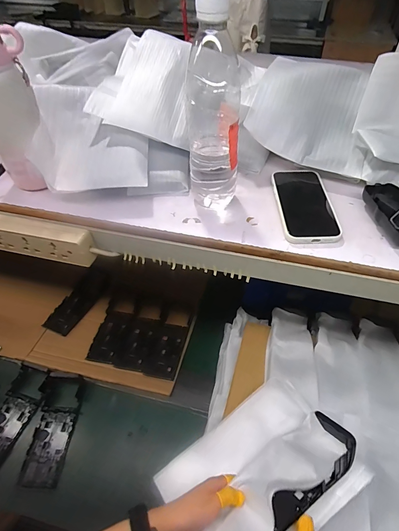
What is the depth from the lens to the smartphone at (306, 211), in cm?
44.0
